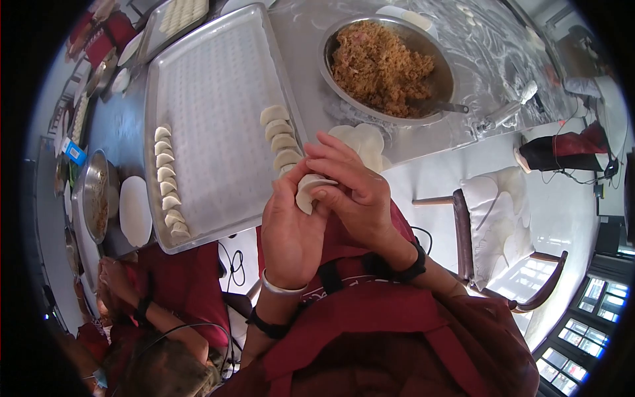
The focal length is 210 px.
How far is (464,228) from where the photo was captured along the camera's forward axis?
578mm

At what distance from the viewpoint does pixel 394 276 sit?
28.4 centimetres

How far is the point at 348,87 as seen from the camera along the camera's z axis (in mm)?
362

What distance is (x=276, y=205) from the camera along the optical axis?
0.190 meters

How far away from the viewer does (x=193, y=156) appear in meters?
0.375

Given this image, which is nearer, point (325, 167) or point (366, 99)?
point (325, 167)

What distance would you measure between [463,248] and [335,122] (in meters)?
0.586

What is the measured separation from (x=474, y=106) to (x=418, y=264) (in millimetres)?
439

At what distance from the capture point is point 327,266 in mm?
336

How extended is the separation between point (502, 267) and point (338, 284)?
638mm

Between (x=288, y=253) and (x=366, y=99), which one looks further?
(x=366, y=99)

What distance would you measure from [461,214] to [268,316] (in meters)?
0.633

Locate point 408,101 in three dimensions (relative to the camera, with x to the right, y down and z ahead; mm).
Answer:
(160, -205, 372)

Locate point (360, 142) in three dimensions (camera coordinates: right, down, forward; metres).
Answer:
(0.055, -0.105, 0.374)

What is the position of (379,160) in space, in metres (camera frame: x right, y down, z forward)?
(0.092, -0.073, 0.379)

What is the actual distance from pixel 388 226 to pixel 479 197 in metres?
0.505

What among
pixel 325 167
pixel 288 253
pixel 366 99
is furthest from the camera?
pixel 366 99

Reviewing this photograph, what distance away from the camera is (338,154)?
22.8cm

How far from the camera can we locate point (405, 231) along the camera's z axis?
461mm

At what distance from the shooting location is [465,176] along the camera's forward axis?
1064 millimetres

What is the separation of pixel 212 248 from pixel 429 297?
0.666 metres

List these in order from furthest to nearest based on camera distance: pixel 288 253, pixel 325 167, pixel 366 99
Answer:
pixel 366 99 > pixel 325 167 > pixel 288 253
